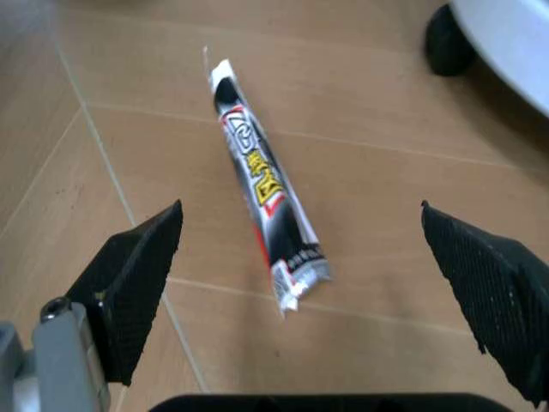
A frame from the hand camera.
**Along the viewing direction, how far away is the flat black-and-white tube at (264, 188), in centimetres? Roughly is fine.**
That's 23 cm.

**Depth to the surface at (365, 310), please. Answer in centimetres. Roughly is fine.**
The camera is 21 cm from the surface at (365, 310).

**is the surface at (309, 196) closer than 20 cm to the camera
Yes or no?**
no

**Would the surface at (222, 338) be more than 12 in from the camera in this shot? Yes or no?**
no

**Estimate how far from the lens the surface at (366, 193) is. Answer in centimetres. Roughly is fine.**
26 cm or so.

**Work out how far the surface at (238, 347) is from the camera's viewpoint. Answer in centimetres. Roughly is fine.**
It's 20 cm away.

